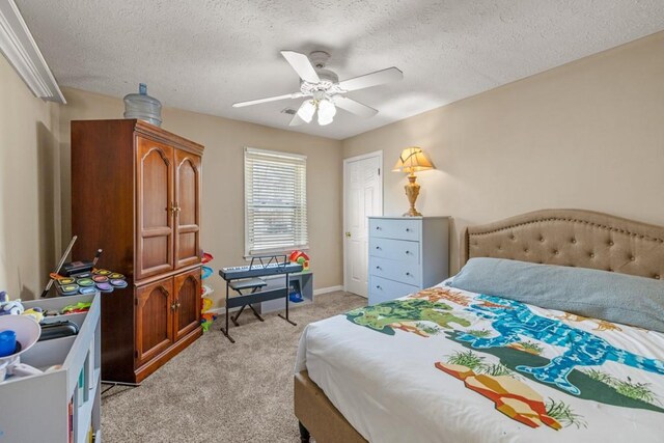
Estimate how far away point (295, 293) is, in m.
4.082
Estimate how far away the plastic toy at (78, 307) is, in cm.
153.9
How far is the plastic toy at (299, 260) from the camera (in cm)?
413.5
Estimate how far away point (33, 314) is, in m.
1.321
